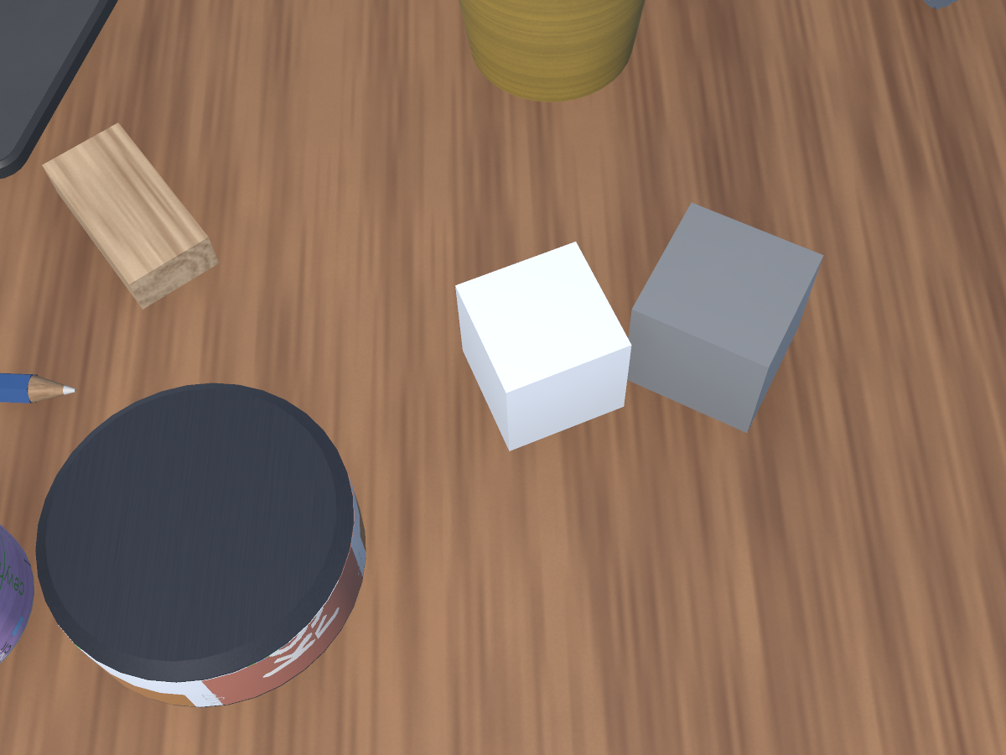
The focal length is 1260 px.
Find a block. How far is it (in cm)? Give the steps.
Location: (132, 215)
Edge pixels: (93, 241), (168, 186)
Size in the image = sqrt((168 - 93)**2 + (241 - 186)**2) = 93 px
Physical size ~ 3.0 cm
Depth = focal length * physical size / size in the image = 1260 * 3.0 / 93 = 40.6 cm
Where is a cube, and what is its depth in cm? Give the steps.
Location: (543, 345)
Edge pixels: (514, 264), (576, 423)
Size in the image = sqrt((576 - 514)**2 + (423 - 264)**2) = 171 px
Physical size ~ 5.2 cm
Depth = focal length * physical size / size in the image = 1260 * 5.2 / 171 = 38.3 cm
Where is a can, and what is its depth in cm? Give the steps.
Location: (203, 544)
Edge pixels: (94, 662), (317, 424)
Size in the image = sqrt((317 - 94)**2 + (662 - 424)**2) = 326 px
Physical size ~ 8.4 cm
Depth = focal length * physical size / size in the image = 1260 * 8.4 / 326 = 32.5 cm
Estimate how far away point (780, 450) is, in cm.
37.6
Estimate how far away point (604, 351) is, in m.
0.350
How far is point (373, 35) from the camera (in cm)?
45.8
